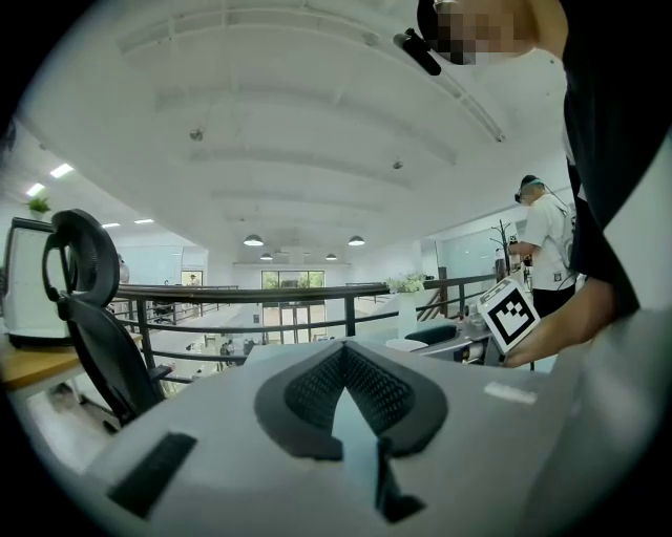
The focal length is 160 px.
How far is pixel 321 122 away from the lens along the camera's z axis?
2120mm

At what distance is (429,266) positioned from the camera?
5.008 metres

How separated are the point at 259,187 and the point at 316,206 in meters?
1.745

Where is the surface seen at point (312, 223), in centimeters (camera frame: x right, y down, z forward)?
(-105.8, -160.6, 570.0)

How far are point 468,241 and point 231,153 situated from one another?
254.00 inches

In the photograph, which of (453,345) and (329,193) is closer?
(453,345)

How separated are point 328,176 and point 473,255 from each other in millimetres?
4629

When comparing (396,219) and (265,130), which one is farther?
(396,219)

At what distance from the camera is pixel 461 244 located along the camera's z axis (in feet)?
14.033

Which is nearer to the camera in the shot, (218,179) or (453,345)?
(453,345)

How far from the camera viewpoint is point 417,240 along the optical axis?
14.197 ft

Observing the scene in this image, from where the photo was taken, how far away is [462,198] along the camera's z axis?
2715mm

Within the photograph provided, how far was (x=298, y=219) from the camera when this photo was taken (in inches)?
213.71

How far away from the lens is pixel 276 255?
19.779ft

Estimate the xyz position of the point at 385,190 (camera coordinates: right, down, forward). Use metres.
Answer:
(1.253, -2.172, 4.143)

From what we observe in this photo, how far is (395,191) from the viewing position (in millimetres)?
4177

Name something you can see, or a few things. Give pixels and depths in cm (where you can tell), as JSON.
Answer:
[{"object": "railing", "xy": [243, 295], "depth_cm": 80.9}, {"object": "office chair", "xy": [106, 351]}]

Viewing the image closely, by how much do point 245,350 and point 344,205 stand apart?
284.25 inches
